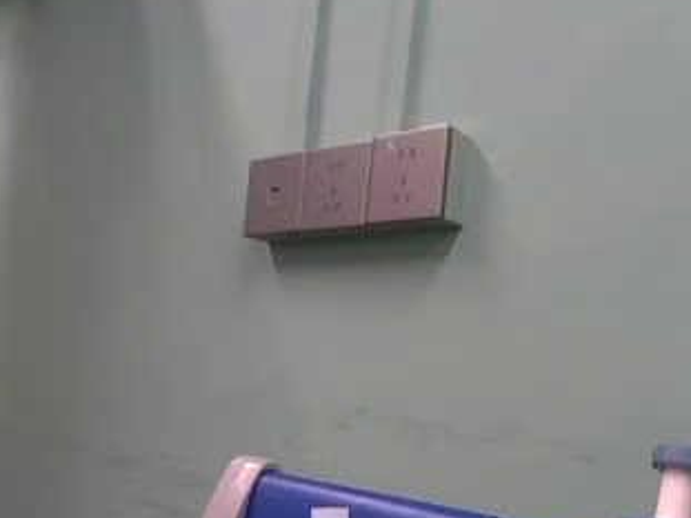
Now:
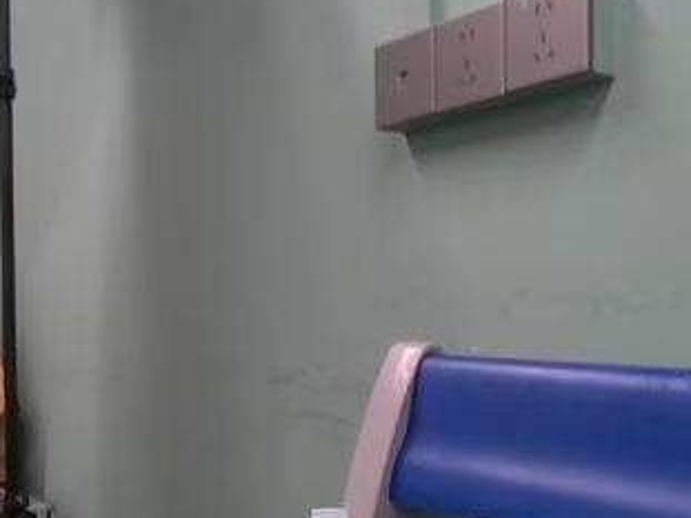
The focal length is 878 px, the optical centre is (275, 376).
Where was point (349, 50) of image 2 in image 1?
[227, 160]
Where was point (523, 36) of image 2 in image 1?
[386, 176]
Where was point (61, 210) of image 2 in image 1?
out of view
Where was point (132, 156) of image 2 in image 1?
out of view
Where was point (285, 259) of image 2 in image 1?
[140, 344]
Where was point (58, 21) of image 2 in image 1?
out of view
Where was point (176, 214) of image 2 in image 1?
[36, 284]
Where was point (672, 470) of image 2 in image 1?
out of view
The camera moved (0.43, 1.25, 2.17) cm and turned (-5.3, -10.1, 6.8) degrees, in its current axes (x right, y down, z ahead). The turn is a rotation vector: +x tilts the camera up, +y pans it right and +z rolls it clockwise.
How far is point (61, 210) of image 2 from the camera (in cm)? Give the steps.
In image 1: out of view, so can't triangulate
Estimated depth ~ 175.5 cm
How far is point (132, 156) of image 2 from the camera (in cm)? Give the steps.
In image 1: out of view, so can't triangulate
Estimated depth ~ 149.6 cm
